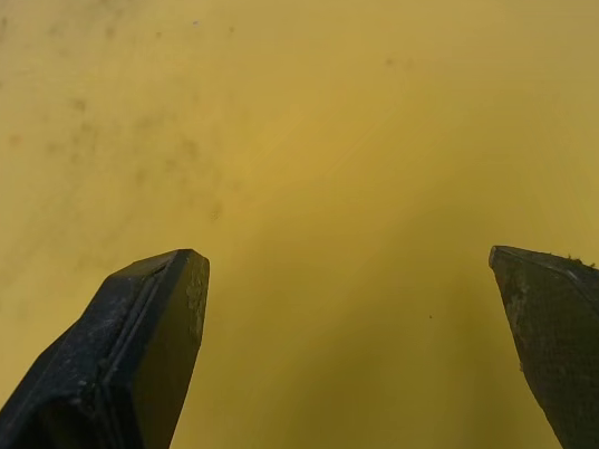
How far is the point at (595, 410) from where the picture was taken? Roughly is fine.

About 65 mm from the camera.

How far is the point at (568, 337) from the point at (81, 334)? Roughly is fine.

That's roughly 77 mm.

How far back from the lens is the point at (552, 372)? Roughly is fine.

The camera is 77 mm from the point at (552, 372).

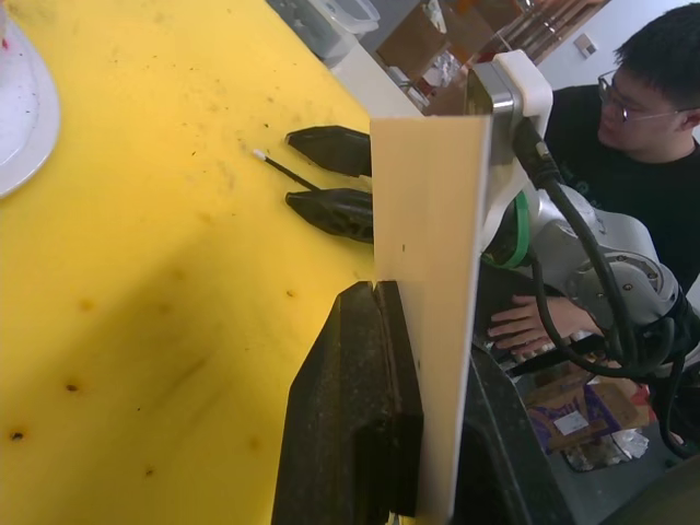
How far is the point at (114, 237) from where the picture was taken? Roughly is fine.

About 138 mm from the camera.

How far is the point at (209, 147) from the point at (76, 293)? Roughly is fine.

That's roughly 101 mm.

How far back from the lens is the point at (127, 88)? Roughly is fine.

The camera is 182 mm from the point at (127, 88).

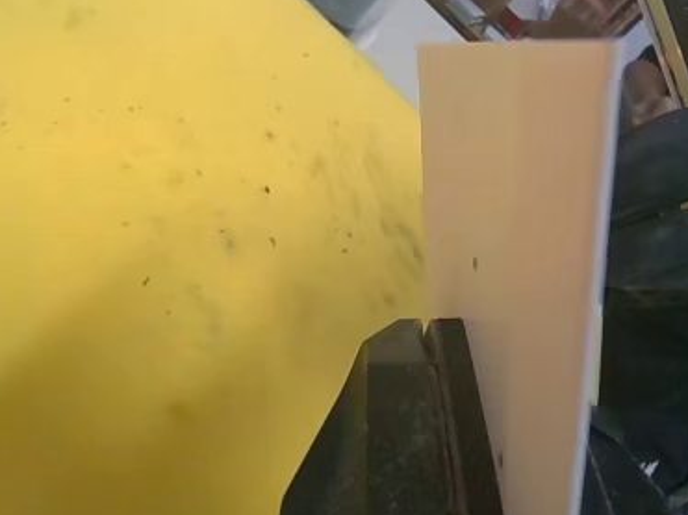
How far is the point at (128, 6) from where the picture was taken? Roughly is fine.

About 252 mm from the camera.

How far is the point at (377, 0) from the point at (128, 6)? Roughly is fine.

That's roughly 166 mm.

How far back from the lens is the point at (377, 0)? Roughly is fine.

The camera is 384 mm from the point at (377, 0).

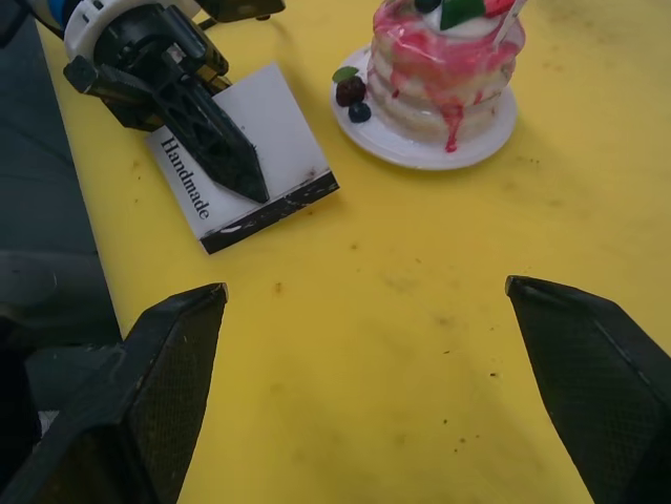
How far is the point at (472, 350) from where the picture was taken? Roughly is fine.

About 203 mm from the camera.

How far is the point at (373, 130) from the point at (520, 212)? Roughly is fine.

That's roughly 101 mm.

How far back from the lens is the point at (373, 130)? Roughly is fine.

The camera is 255 mm from the point at (373, 130).

